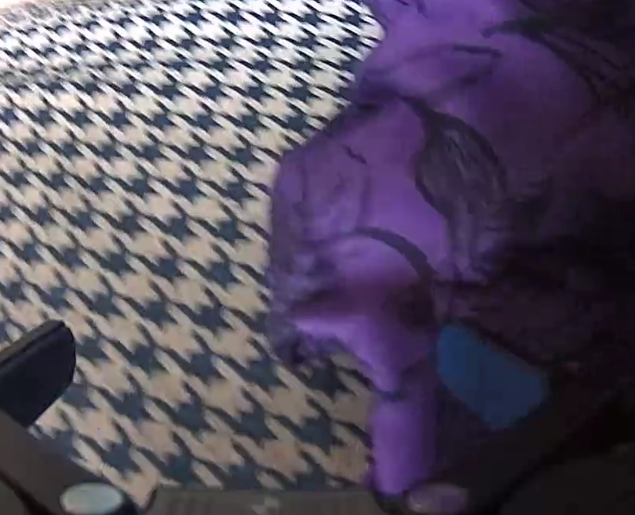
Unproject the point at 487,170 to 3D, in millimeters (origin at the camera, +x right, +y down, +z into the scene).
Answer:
(52, -26, 172)

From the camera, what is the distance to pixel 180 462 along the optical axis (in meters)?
0.21

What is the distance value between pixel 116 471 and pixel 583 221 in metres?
0.18

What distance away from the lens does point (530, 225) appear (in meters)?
0.17

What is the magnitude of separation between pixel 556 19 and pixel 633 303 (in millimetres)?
99

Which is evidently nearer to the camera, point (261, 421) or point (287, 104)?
point (261, 421)

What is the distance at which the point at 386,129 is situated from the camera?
7.60 inches

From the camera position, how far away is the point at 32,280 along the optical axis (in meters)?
0.25

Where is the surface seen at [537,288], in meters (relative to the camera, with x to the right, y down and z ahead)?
(0.069, 0.011, 0.174)

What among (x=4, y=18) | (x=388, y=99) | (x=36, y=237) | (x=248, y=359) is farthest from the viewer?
(x=4, y=18)

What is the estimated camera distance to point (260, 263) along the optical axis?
25.3 cm

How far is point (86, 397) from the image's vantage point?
0.720 ft

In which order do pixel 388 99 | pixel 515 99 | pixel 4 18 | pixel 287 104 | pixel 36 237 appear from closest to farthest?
pixel 515 99, pixel 388 99, pixel 36 237, pixel 287 104, pixel 4 18

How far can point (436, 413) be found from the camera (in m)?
0.15

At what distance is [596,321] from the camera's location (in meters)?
0.17

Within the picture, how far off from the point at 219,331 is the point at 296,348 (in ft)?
0.14

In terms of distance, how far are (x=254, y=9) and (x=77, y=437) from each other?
26.9cm

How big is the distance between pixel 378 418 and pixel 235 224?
13.6 centimetres

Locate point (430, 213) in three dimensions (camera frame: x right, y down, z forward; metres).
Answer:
(0.036, -0.014, 0.184)

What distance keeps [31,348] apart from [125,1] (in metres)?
0.32

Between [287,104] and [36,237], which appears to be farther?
[287,104]

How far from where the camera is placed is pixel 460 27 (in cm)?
17.6

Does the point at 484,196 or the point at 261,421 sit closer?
the point at 484,196
